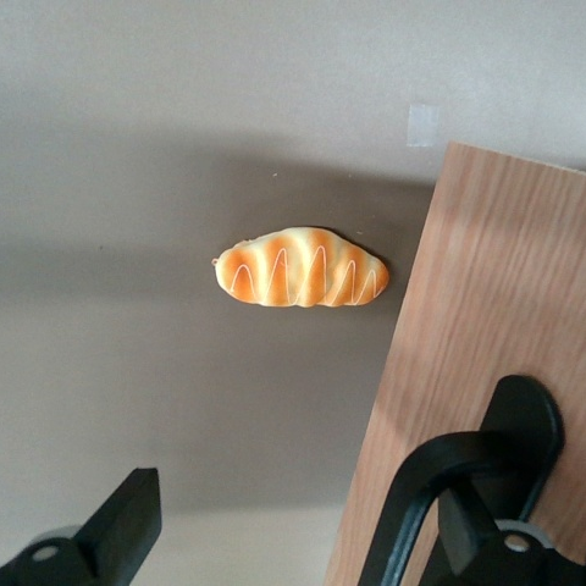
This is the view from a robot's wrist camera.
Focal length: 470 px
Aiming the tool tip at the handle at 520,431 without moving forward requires 67 millimetres to the right and 19 millimetres up.
